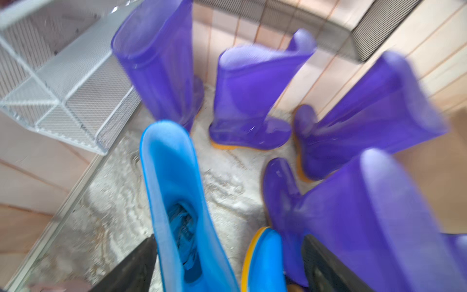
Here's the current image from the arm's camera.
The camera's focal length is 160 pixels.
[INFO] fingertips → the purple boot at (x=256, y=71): 18.8 cm
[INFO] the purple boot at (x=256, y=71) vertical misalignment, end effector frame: 7.7 cm up
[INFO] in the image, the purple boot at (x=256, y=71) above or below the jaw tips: above
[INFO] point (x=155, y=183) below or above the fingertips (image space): above
